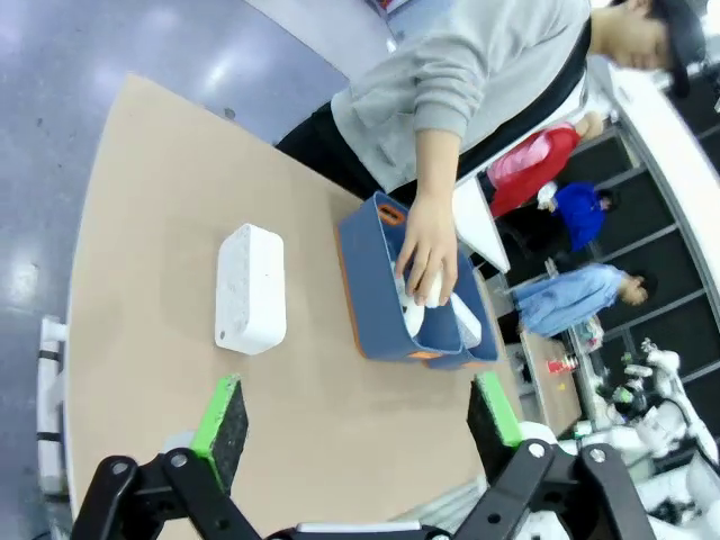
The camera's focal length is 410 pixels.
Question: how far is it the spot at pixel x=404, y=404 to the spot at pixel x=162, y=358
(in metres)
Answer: 0.423 metres.

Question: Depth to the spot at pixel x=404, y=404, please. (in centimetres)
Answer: 65.9 centimetres.

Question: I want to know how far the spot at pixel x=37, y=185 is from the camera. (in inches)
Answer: 39.2 inches.

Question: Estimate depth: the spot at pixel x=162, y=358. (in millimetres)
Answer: 359 millimetres.

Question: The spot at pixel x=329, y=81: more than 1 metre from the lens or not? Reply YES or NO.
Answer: YES.

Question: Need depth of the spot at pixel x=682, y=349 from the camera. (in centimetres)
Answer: 327.7 centimetres.

